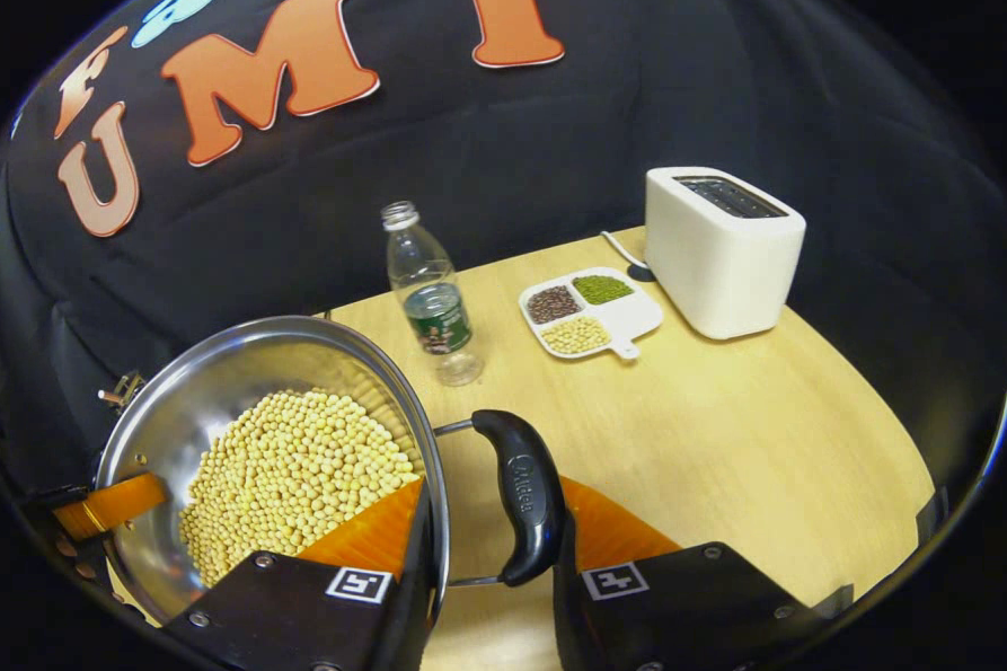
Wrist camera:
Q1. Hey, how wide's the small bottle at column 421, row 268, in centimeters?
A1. about 5.4 centimeters

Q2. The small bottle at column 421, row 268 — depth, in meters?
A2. about 0.299 meters

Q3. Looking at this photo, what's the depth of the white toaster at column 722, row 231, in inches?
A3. about 10.9 inches

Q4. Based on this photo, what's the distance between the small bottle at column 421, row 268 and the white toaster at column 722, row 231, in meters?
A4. about 0.283 meters

